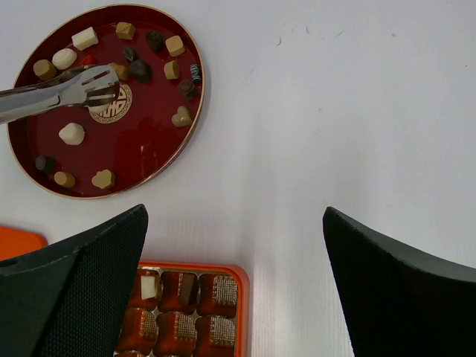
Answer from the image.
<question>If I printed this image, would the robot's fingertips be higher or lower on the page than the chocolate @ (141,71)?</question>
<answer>In the image, the robot's fingertips appear lower than the chocolate @ (141,71).</answer>
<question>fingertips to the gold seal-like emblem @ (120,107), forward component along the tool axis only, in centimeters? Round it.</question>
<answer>Around 27 cm forward.</answer>
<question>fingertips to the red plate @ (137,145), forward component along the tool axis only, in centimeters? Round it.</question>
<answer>Around 21 cm forward.</answer>
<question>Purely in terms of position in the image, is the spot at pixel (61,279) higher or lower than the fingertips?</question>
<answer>The spot at pixel (61,279) is lower in the image.</answer>
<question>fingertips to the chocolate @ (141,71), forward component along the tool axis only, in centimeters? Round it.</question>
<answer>Around 30 cm forward.</answer>
